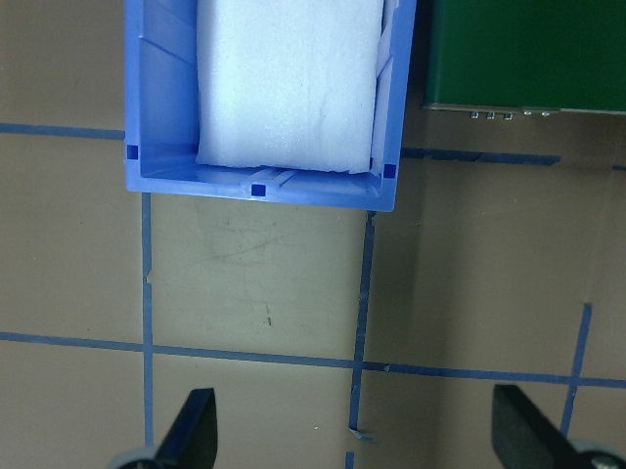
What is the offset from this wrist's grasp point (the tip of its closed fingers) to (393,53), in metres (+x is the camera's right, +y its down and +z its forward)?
(0.041, -0.184, 0.152)

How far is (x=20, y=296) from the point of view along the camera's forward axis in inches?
20.22

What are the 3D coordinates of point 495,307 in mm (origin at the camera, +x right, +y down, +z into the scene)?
(194, 77, 490)

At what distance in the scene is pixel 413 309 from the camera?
19.47 inches

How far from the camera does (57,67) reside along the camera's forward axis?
0.460 m

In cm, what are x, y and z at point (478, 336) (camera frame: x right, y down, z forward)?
(17.9, 11.0, 49.7)

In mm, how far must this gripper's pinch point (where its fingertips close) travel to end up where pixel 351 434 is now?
409

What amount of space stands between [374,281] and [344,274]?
3.3 cm

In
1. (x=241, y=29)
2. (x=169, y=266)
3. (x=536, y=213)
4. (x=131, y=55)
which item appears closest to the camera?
(x=131, y=55)

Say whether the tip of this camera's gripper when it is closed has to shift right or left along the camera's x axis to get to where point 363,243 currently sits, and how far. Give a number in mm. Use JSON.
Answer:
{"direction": "right", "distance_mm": 38}

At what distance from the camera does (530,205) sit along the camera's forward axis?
0.466 meters

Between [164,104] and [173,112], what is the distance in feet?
0.062

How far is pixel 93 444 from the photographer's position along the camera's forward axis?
1.801 ft

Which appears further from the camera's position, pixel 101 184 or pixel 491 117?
pixel 101 184

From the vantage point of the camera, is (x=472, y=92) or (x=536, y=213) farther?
(x=536, y=213)

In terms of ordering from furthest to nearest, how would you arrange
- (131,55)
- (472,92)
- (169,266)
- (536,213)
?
(169,266)
(536,213)
(472,92)
(131,55)

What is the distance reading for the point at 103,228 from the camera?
49.2 centimetres

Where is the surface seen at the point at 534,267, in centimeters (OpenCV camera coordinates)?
(23.1, 3.3, 47.9)

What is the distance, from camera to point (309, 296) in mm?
497

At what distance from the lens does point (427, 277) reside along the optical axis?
1.597 feet

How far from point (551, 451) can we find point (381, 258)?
0.377 meters

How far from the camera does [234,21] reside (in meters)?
0.411

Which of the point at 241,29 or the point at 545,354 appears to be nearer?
the point at 241,29

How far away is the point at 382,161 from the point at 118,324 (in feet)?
1.197

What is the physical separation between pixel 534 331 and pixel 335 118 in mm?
315

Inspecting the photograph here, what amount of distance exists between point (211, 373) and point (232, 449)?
0.331 ft

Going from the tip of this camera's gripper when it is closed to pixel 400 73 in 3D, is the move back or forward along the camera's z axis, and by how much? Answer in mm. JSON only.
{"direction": "forward", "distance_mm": 152}
